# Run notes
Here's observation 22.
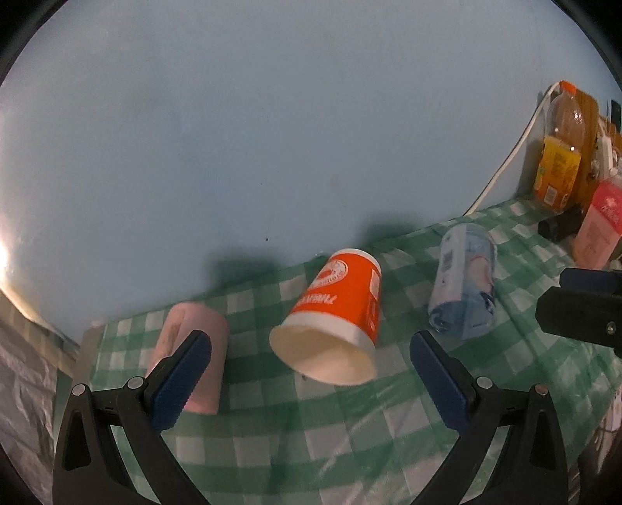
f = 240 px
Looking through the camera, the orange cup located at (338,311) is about 16.4 centimetres away.
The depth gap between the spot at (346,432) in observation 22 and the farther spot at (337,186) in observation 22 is 9.5 centimetres.
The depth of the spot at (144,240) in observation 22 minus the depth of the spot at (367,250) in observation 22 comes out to -6.9 centimetres.
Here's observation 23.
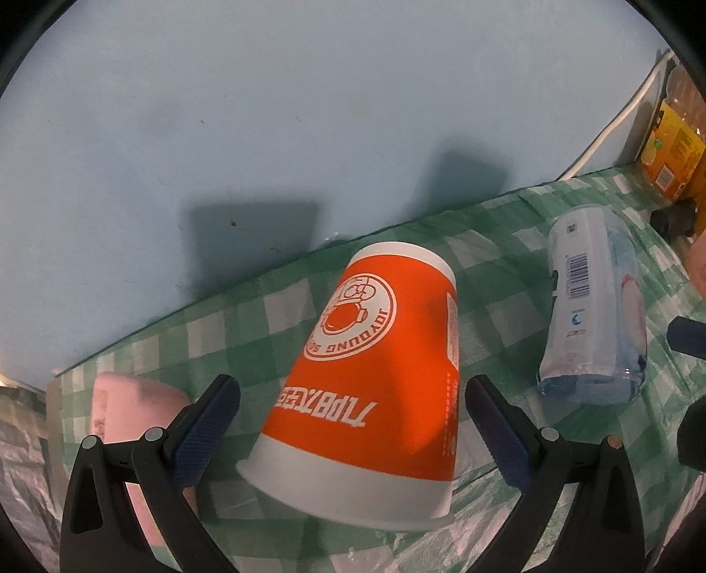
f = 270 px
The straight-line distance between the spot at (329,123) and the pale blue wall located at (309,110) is 1.4 centimetres.
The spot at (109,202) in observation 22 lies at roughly 19.4 centimetres from the camera.
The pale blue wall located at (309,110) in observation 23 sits 11.2 centimetres from the camera.
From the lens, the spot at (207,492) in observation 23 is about 12.5 centimetres away.
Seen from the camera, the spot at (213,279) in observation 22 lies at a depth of 30.5 centimetres.
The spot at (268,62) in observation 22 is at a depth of 15.3 centimetres.
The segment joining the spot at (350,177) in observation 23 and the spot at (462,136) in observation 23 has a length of 8.3 centimetres.
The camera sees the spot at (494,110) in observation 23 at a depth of 13.1 centimetres.
